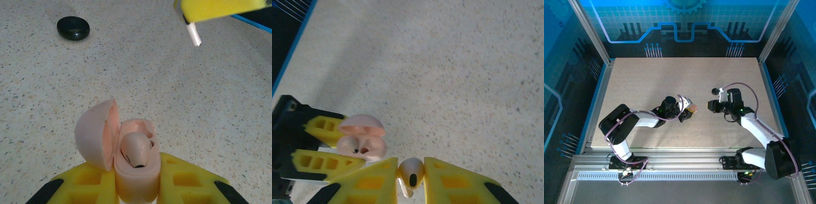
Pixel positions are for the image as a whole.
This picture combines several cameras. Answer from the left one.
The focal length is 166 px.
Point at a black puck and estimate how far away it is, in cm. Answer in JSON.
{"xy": [73, 28], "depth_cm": 24.9}
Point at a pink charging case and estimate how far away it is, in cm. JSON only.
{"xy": [137, 182], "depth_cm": 6.3}
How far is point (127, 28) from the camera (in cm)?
31.1
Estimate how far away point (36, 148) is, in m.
0.156
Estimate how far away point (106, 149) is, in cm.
6.6
